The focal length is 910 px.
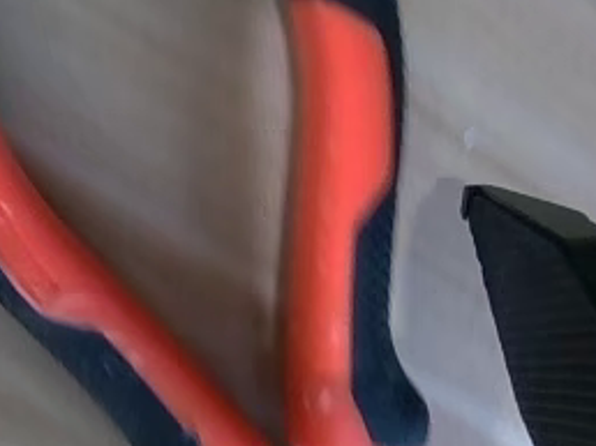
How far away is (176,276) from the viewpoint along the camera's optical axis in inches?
5.28

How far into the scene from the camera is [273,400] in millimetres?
142

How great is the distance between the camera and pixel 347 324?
0.128 metres

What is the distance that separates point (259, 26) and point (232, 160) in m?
0.020

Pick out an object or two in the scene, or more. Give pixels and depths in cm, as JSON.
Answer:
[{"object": "pliers", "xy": [31, 239], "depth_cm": 11.5}]

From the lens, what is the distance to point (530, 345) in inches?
4.69

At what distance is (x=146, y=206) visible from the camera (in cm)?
13.1

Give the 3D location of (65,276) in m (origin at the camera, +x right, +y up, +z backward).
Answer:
(-0.030, -0.007, -0.117)

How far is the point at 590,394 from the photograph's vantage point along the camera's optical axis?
103mm

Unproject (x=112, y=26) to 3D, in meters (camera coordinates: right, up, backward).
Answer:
(-0.026, 0.027, -0.124)

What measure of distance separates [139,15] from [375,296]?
5.1 cm

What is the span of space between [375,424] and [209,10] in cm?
6.2

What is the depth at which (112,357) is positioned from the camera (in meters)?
0.121

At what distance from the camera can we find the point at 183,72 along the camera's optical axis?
128 millimetres

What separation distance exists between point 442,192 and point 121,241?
0.159 feet
